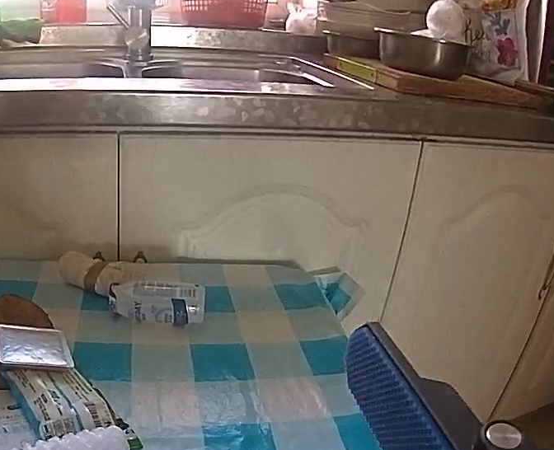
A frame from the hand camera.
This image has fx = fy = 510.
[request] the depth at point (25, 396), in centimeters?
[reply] Point (25, 396) sits about 35 cm away.
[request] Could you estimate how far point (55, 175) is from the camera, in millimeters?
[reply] 552 mm.
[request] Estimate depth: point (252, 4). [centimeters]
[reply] I'd estimate 100 cm.
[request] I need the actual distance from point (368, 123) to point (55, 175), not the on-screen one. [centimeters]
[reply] Somewhere around 39 cm.
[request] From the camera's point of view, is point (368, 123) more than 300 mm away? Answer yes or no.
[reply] yes
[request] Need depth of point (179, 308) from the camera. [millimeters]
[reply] I'd estimate 493 mm.
